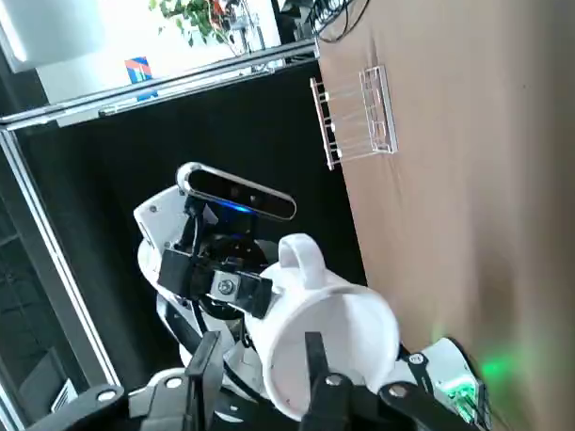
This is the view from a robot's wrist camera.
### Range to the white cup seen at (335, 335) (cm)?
19.9 centimetres.

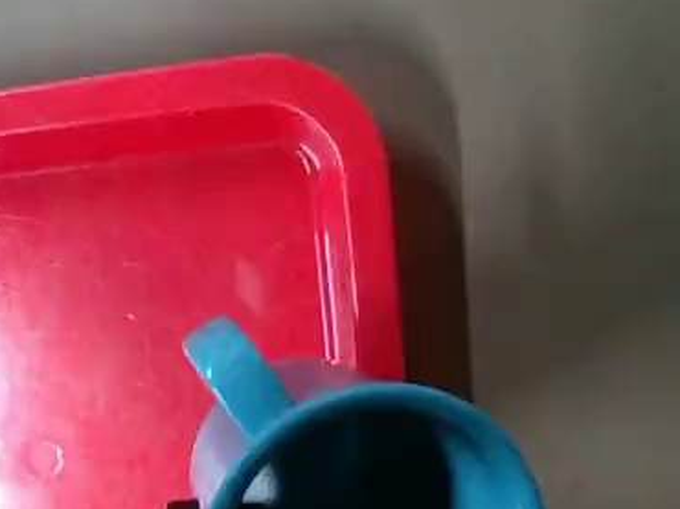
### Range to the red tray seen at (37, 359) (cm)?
25.9 centimetres.

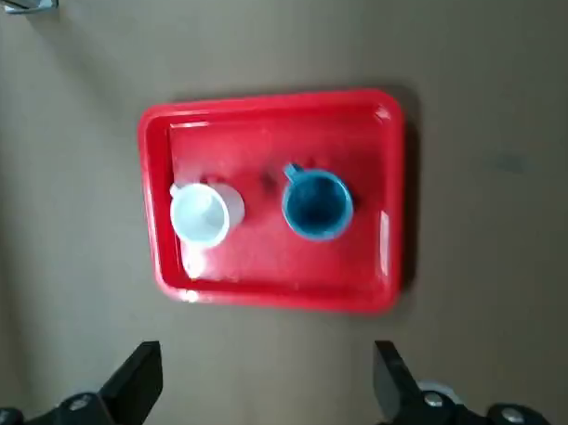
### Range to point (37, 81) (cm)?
53.6 centimetres.

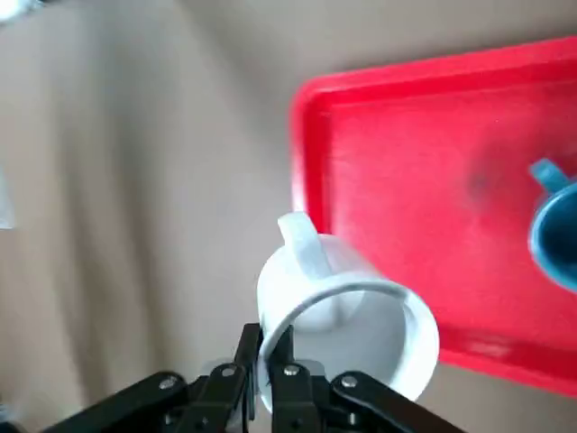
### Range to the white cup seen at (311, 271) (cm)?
13.6 centimetres.

